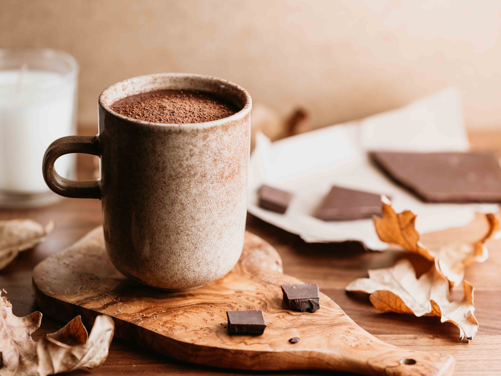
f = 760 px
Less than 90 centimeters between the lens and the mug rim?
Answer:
yes
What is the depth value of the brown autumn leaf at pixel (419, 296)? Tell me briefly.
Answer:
It's roughly 44.6 centimeters from the lens.
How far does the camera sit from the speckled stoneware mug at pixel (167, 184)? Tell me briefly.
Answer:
About 39.2 centimeters.
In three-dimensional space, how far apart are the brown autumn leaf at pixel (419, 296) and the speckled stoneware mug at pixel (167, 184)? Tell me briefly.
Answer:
Best guess: 16.5 centimeters.
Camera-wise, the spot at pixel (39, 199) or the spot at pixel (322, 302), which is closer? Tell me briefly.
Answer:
The nearer one is the spot at pixel (322, 302).
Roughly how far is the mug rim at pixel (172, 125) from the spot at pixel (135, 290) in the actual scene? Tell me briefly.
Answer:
Roughly 10.8 centimeters in a straight line.
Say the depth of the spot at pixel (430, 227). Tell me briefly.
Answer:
53.9 centimeters or so.
